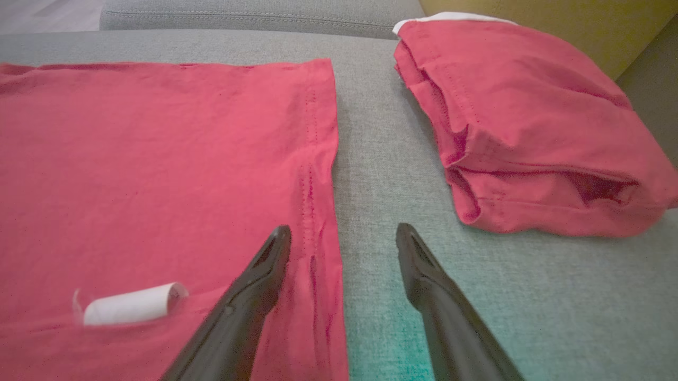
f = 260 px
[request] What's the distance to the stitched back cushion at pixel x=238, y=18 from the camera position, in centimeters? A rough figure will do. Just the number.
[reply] 37
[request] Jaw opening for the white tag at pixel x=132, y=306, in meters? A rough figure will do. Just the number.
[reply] 0.01
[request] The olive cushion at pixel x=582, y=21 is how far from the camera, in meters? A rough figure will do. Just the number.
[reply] 0.35
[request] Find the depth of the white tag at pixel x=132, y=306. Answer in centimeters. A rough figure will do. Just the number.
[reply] 8
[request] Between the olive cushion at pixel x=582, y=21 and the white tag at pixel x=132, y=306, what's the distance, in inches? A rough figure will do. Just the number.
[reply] 23
